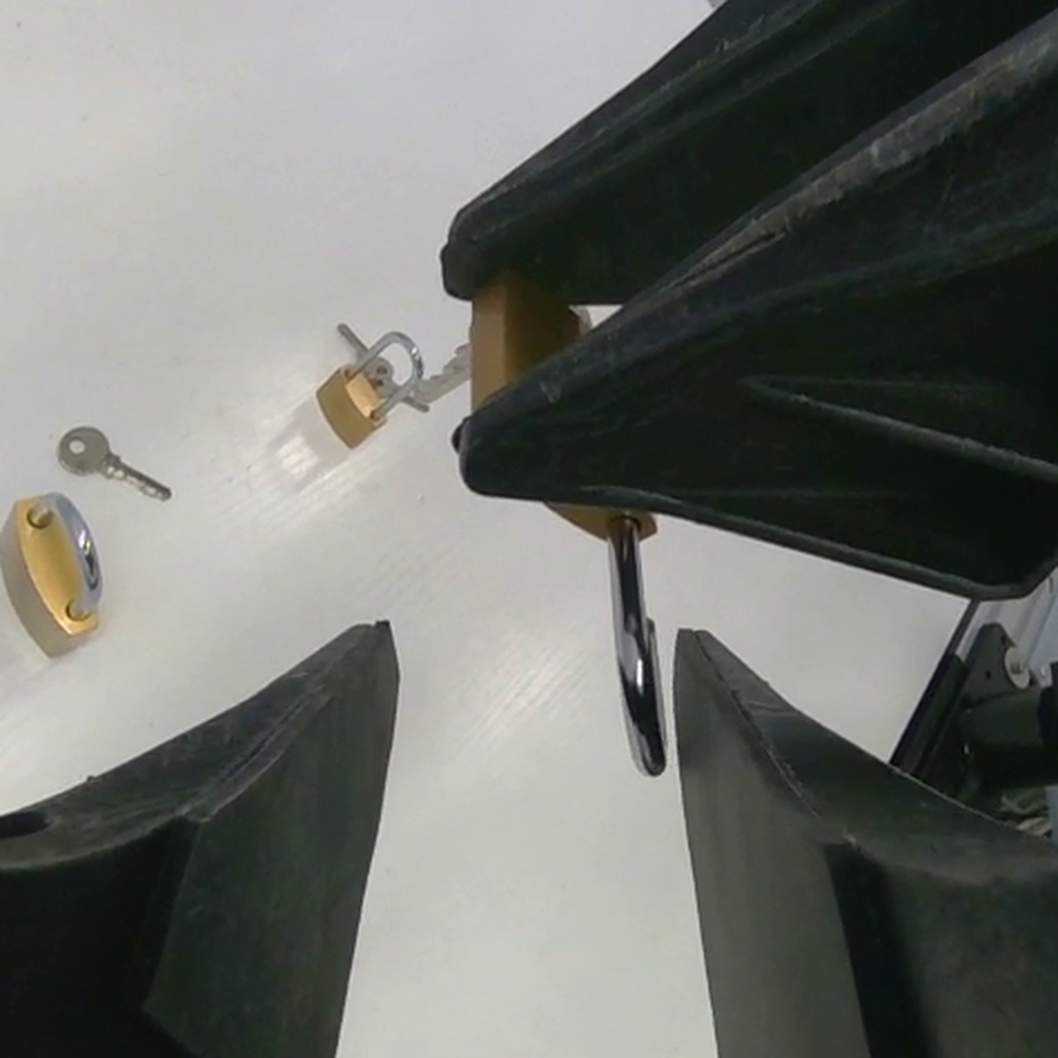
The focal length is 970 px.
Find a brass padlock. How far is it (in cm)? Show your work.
Pixel: (45, 540)
Edges: (33, 497), (71, 648)
Apparent size = sqrt((71 - 33)^2 + (648 - 497)^2) = 156 px
True size: about 5.1 cm
Depth = focal length * true size / apparent size = 970 * 5.1 / 156 = 31.7 cm
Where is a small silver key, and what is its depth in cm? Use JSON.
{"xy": [85, 455], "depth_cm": 36.5}
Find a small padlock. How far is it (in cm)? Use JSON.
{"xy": [355, 406], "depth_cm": 41.6}
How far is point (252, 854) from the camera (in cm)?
7.8
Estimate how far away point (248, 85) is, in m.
0.459
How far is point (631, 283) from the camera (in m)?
0.152
